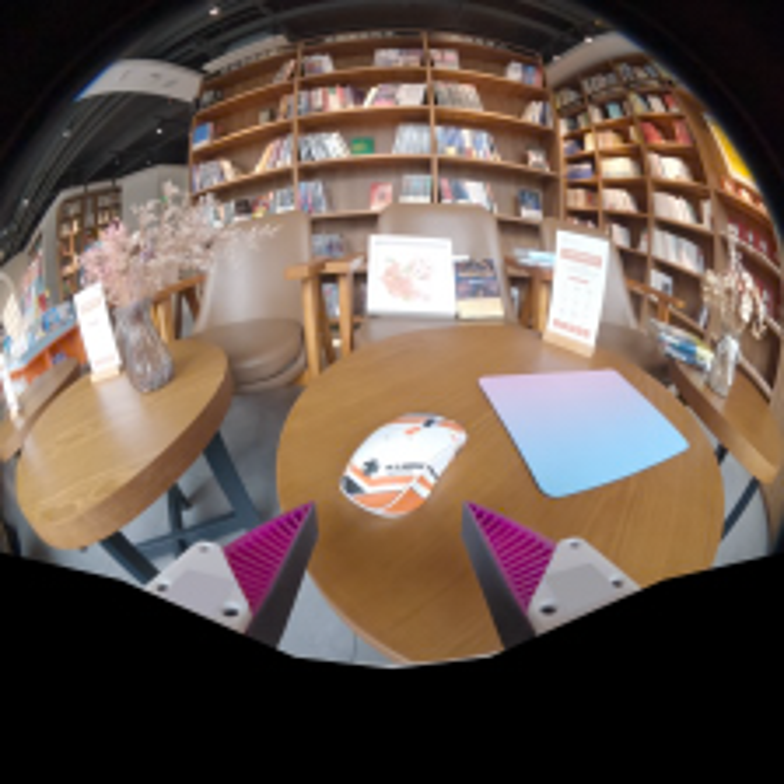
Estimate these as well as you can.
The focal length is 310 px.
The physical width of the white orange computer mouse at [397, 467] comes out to 6.6 cm.
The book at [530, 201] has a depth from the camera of 162.1 cm.
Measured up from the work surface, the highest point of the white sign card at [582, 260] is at 19.8 cm.
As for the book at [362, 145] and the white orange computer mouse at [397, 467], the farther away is the book.
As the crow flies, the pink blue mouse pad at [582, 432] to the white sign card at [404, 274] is 80.7 cm.
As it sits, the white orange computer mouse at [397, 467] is 3.4 cm tall.
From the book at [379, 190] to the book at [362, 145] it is 37.2 cm.
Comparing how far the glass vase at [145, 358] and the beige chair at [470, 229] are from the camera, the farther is the beige chair.
